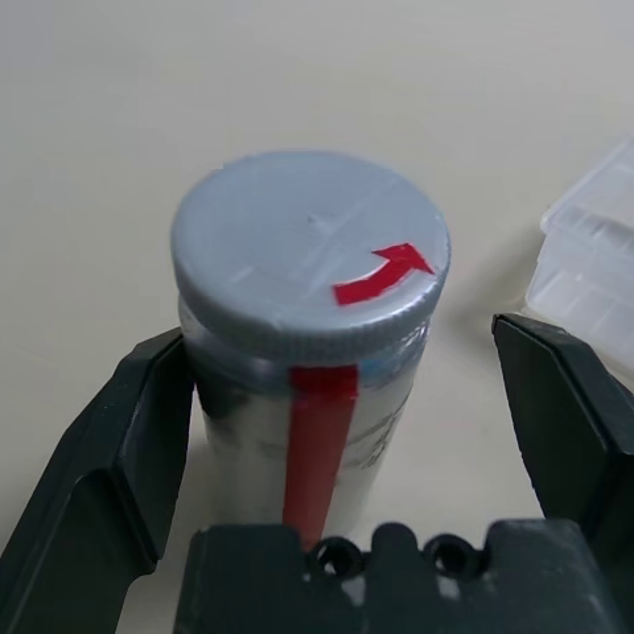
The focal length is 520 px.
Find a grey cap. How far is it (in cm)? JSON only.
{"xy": [276, 234], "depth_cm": 8.5}
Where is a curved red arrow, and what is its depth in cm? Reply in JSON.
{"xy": [403, 256], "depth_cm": 8.2}
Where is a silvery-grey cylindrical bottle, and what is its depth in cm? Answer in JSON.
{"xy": [312, 254], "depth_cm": 8.2}
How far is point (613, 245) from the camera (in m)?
0.270
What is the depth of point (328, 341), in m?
0.074
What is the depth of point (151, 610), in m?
0.150
